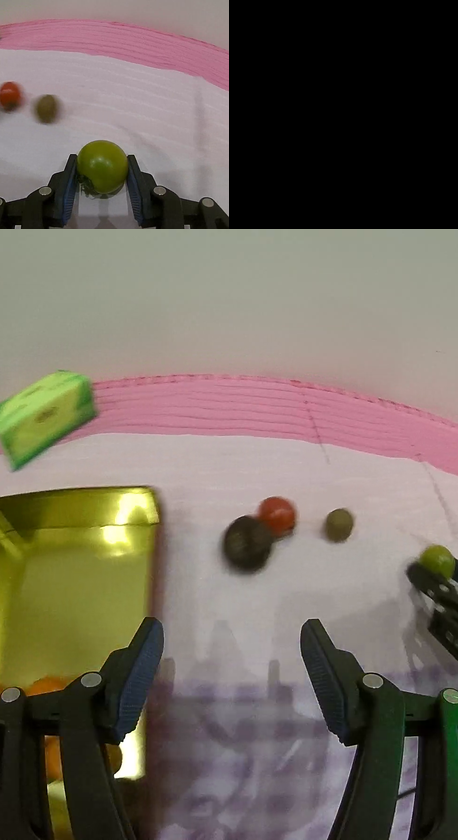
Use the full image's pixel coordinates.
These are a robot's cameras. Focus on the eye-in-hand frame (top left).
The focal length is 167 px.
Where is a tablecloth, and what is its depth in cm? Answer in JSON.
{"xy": [156, 100], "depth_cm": 17.2}
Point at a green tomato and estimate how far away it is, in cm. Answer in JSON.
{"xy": [101, 167], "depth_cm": 9.1}
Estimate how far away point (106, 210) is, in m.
0.10
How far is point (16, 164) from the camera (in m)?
0.13
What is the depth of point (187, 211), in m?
0.06
